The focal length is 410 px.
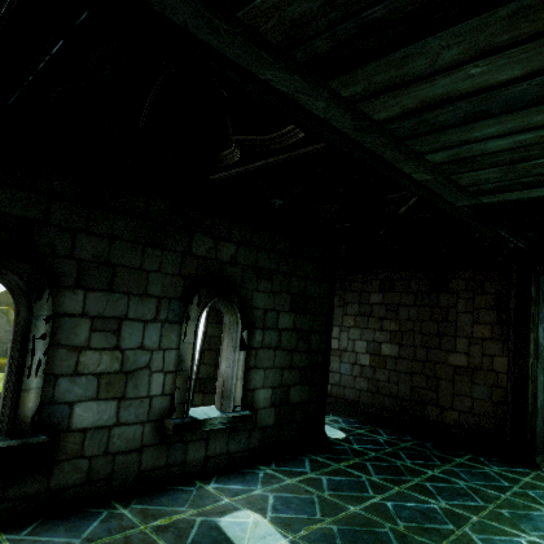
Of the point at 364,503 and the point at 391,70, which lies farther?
the point at 364,503

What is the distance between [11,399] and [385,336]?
8.86 meters

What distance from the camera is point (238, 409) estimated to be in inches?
282

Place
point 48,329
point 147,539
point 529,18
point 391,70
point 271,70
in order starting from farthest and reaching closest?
point 48,329
point 147,539
point 271,70
point 391,70
point 529,18

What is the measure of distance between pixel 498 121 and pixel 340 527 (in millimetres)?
4968

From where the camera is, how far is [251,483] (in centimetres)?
641

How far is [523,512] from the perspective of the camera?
5894 millimetres

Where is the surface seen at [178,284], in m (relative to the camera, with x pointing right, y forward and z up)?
(-1.40, 6.43, -0.20)

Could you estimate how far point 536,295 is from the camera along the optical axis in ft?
28.4

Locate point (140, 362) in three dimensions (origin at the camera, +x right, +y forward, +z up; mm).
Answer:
(-1831, 6000, -1281)

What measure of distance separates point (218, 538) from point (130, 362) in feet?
8.24

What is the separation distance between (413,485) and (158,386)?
4.48 meters

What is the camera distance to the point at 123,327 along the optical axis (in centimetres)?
585

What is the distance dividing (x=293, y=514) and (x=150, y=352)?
9.69ft

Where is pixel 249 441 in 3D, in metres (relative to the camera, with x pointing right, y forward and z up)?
(-0.37, 7.30, -2.98)

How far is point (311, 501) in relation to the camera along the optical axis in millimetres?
5868

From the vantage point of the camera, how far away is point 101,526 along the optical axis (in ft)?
16.1

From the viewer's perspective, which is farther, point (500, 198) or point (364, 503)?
point (364, 503)

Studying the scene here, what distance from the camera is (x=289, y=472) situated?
6.99 m

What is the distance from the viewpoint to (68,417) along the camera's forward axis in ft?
17.6

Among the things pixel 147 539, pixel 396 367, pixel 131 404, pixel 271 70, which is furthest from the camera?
pixel 396 367

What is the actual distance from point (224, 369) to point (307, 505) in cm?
248

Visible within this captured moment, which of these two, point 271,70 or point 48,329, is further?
point 48,329
